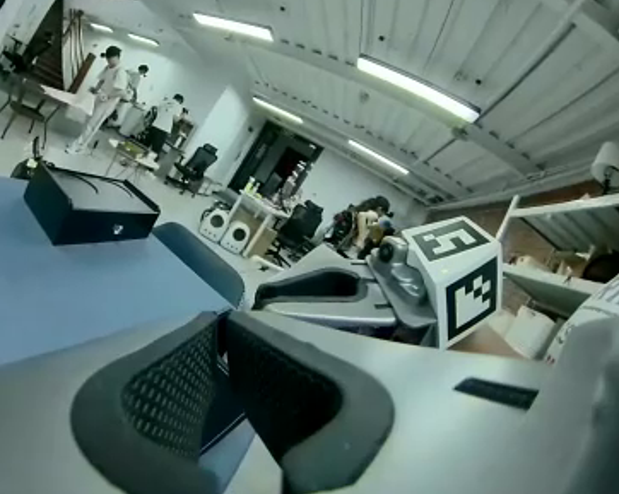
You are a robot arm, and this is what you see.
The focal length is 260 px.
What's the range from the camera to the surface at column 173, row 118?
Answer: 339 centimetres
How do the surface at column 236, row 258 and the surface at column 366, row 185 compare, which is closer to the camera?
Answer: the surface at column 236, row 258
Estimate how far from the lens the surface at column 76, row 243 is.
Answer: 31 centimetres
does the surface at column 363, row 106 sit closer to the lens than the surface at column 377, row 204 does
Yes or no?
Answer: no
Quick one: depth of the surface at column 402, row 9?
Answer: 169 centimetres
